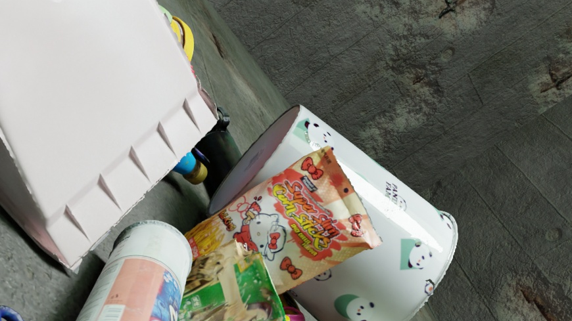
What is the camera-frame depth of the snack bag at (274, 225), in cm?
64.4
